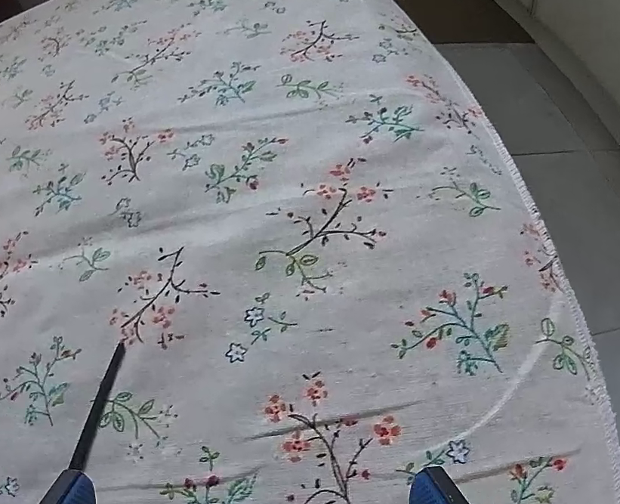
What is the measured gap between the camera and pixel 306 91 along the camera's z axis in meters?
0.282

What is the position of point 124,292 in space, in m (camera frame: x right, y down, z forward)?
(-0.091, 0.018, 0.216)

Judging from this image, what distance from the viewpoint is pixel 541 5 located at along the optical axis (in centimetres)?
71.4

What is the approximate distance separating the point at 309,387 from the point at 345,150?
0.428ft

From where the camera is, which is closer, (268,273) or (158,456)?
(158,456)

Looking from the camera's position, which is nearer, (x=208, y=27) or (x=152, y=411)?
(x=152, y=411)

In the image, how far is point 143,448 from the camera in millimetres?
171

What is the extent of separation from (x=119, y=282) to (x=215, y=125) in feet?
0.372

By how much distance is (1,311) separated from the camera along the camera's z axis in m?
0.218

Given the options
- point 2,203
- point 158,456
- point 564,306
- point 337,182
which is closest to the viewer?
point 158,456

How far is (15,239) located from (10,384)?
0.318 ft

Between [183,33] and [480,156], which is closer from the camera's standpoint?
[480,156]

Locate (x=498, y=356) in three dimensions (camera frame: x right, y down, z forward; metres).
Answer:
(0.080, 0.040, 0.179)

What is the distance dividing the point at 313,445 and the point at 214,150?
172 millimetres

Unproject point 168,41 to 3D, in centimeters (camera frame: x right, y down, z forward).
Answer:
(-10.5, -17.4, 33.6)

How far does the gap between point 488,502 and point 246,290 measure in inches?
5.38

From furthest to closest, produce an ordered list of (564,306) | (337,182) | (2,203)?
(2,203)
(337,182)
(564,306)

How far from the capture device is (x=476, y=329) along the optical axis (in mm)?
186

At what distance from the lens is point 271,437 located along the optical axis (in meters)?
0.170

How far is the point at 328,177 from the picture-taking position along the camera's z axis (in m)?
0.240

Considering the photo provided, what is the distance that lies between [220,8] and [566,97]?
26.65 inches

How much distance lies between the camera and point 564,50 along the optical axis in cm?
72.4

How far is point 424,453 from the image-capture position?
0.161m
